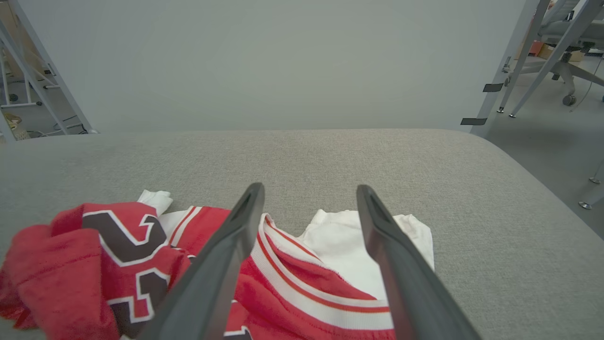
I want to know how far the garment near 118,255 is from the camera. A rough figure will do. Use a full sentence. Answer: Seen from the camera, the garment near 118,255 lies at a depth of 15 centimeters.
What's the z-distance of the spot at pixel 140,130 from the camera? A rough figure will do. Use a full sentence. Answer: Relative to the camera, the spot at pixel 140,130 sits at a depth of 72 centimeters.
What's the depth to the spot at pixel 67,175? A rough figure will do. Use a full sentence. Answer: Looking through the camera, the spot at pixel 67,175 is about 33 centimeters away.
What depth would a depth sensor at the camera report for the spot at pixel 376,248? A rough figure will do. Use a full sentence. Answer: The range from the camera to the spot at pixel 376,248 is 8 centimeters.
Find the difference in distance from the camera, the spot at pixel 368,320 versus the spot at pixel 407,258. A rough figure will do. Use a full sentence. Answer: Along the viewing axis, the spot at pixel 368,320 lies beyond the spot at pixel 407,258 by 8 centimeters.
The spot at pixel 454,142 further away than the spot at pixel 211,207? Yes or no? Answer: yes
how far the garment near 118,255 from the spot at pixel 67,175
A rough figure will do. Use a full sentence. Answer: The actual distance between the garment near 118,255 and the spot at pixel 67,175 is close to 29 centimeters.
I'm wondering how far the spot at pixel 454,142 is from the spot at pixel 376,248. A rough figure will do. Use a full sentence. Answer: A straight line from the spot at pixel 376,248 to the spot at pixel 454,142 would be 40 centimeters long.
